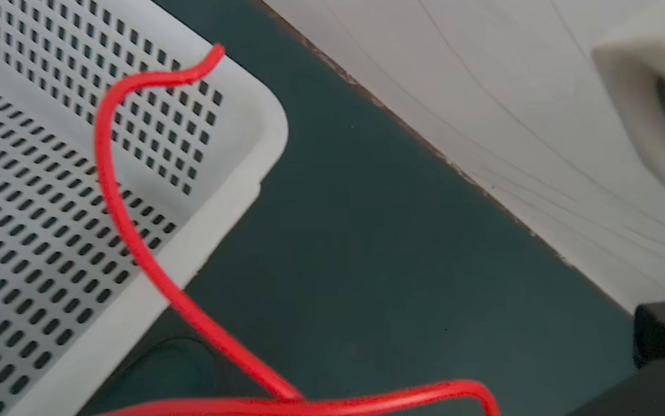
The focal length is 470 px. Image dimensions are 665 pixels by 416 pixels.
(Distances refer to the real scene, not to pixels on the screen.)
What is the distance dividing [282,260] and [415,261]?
0.373 ft

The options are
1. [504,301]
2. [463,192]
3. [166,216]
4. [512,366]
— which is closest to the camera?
[166,216]

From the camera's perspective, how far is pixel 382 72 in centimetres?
54.9

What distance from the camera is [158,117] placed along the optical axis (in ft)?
1.009

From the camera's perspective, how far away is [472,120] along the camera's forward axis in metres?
0.516

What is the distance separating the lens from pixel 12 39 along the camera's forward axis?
0.321 metres

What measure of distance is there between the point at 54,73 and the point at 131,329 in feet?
0.743

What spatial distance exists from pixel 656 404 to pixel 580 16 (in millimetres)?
394

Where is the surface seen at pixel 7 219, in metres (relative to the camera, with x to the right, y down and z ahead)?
(-0.205, 0.007, 0.283)

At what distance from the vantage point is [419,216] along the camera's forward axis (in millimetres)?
423

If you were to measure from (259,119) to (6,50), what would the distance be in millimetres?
203

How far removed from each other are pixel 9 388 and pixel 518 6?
0.466 meters

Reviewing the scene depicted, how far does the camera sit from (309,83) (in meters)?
0.472

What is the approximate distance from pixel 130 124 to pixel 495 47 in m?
0.335

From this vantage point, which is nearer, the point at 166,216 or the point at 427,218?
the point at 166,216

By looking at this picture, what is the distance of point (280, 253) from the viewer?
1.142 feet

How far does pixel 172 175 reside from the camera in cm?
32.5

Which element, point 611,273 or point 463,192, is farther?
point 611,273

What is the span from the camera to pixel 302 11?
1.874 ft

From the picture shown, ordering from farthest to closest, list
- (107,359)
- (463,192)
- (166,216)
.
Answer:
(463,192), (166,216), (107,359)

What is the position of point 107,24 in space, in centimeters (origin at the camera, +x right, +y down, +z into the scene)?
(-14.0, -10.5, 29.4)

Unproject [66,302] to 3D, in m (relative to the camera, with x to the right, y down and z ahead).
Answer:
(-0.158, 0.052, 0.266)

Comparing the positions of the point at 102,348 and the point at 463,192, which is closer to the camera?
the point at 102,348
